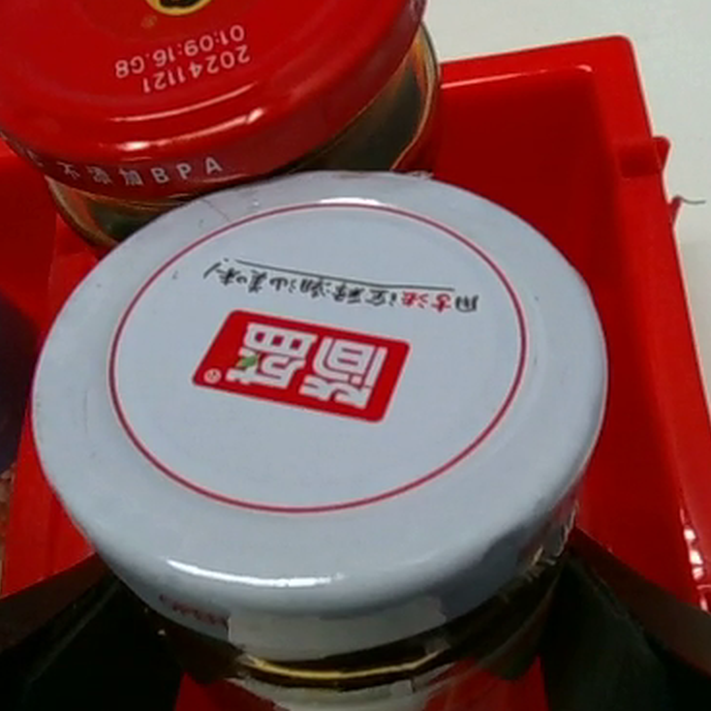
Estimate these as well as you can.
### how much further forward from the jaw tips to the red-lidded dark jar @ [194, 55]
~0.5 in.

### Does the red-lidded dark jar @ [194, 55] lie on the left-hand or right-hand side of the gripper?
Left.

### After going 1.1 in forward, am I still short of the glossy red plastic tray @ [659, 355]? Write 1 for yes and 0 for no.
0

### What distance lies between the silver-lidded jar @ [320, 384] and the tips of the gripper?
~2.9 in.

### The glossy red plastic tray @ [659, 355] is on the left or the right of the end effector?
Right.

